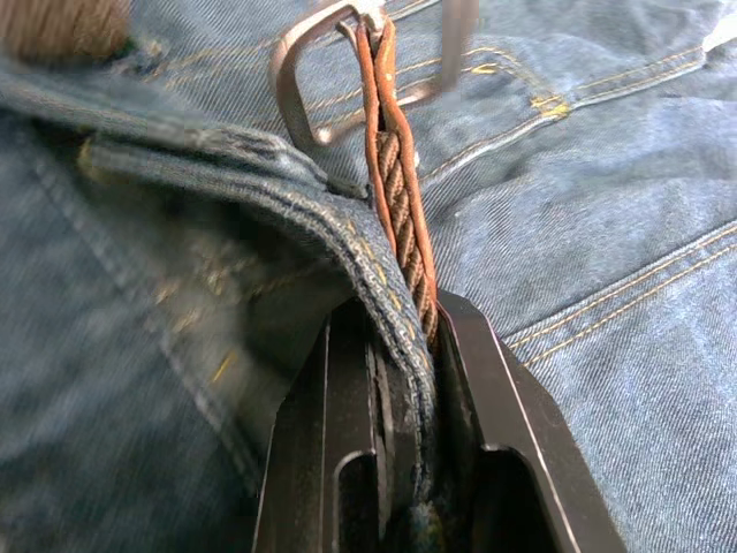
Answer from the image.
Less than 10 centimetres between the lens and the belt @ 397,220?
Answer:
yes
need distance the waistband @ 288,196 to the belt @ 397,220
Answer:
The distance is about 1.9 centimetres.
The waistband @ 288,196 — depth?
Answer:
It's about 7.6 centimetres away.
How far do you reckon the surface at 526,235 is from the surface at 652,380?
Answer:
The distance is about 4.8 centimetres.
